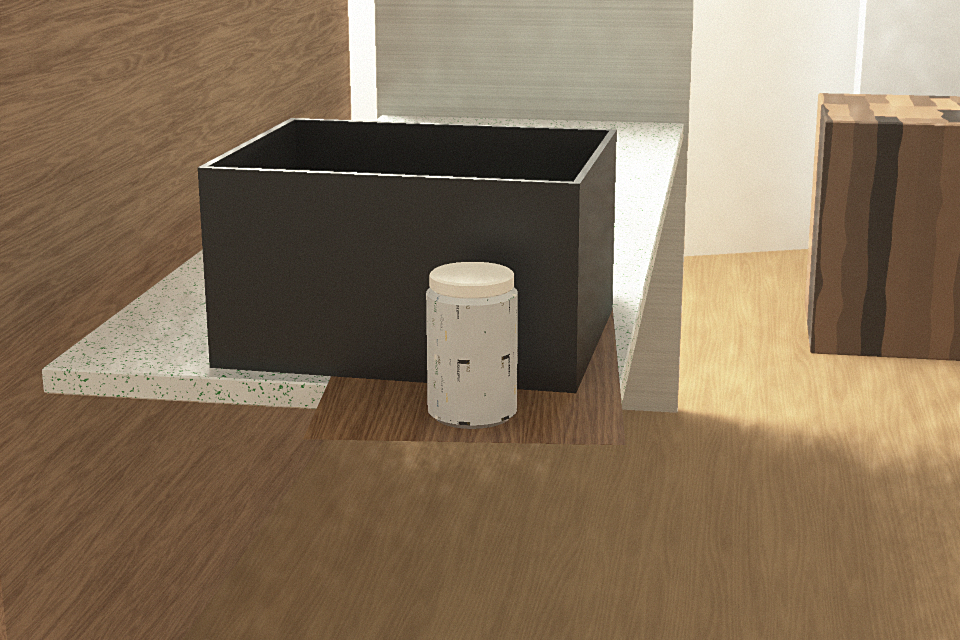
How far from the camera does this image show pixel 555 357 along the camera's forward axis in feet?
5.08

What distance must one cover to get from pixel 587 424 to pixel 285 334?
0.35 metres

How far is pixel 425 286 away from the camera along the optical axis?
1556 mm

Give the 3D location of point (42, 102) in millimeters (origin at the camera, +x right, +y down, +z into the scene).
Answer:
(-510, -253, 1762)

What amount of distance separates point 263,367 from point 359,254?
0.563 feet

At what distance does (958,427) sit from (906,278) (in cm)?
48.2

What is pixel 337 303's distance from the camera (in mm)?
1582

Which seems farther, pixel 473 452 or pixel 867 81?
pixel 867 81

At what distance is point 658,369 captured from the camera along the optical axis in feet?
10.52

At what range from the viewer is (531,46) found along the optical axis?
119.97 inches

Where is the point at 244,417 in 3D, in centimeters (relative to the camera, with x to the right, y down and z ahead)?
(-39.9, 16.5, 256.2)

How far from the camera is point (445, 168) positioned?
1.82 m

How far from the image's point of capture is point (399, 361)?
5.208 feet

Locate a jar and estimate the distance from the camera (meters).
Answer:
(472, 344), 1.431 meters

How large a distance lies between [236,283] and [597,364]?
0.40m

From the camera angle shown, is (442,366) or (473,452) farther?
(473,452)

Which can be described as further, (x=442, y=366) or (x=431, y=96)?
(x=431, y=96)

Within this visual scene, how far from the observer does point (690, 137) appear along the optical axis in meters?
4.34
